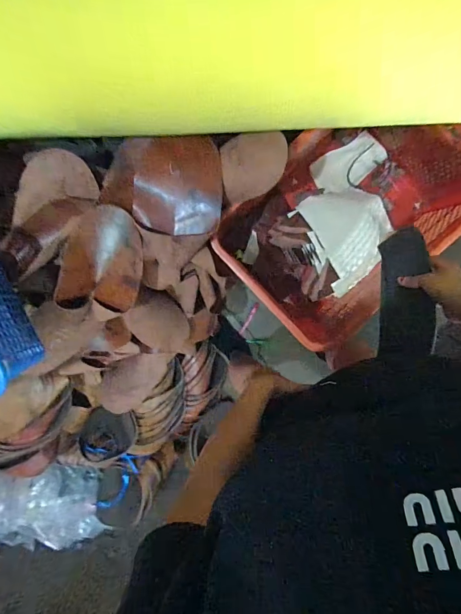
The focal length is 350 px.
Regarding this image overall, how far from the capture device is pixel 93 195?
0.654 m

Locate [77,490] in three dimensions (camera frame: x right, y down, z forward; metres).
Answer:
(-0.520, 0.623, 1.190)

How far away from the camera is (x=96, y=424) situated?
1.088 m

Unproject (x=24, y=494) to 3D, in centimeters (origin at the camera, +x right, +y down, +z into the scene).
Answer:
(-71.7, 65.3, 122.2)

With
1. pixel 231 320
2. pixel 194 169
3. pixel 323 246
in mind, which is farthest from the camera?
pixel 231 320

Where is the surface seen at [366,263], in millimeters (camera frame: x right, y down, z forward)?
(330, -107, 853)

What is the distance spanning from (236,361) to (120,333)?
0.382 m

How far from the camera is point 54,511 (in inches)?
46.00

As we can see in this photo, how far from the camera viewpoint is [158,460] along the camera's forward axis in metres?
1.175

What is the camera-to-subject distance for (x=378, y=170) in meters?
0.936

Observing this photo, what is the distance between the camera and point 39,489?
115.2cm

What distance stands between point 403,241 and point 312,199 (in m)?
0.278

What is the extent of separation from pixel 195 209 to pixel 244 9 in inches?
13.07

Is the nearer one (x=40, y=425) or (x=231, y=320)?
(x=40, y=425)

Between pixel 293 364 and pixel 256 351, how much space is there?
139mm

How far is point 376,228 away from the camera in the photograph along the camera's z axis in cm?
87.4

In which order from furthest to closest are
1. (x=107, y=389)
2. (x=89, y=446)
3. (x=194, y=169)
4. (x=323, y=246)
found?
(x=89, y=446) > (x=107, y=389) > (x=323, y=246) > (x=194, y=169)

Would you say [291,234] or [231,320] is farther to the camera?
[231,320]

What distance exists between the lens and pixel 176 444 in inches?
47.31

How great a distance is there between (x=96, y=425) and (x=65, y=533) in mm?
440

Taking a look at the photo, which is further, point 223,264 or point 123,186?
point 223,264

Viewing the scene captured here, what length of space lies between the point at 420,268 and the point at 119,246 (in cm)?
52.9

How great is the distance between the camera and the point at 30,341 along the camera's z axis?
0.612 m
